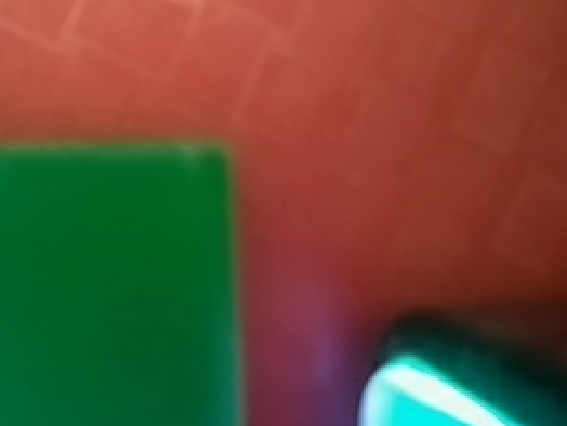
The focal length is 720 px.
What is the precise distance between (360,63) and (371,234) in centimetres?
1.6

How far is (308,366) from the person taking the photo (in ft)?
0.24

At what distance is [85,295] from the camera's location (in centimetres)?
4.9

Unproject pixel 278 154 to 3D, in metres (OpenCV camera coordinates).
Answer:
(0.000, -0.006, 0.070)

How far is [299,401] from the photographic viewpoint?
7.3cm

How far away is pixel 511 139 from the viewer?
0.07 m

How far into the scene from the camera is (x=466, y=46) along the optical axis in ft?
0.24

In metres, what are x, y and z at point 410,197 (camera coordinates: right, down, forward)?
(0.012, -0.001, 0.073)

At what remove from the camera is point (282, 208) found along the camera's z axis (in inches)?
2.78

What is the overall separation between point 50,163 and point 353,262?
0.04 metres

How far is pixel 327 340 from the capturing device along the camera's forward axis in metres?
0.07

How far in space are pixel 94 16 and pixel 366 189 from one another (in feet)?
0.10

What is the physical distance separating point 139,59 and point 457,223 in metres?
0.04

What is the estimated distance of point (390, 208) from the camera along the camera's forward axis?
0.07 m

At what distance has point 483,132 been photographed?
74 millimetres

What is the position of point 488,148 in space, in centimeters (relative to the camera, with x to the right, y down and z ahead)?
(2.0, -0.6, 7.4)
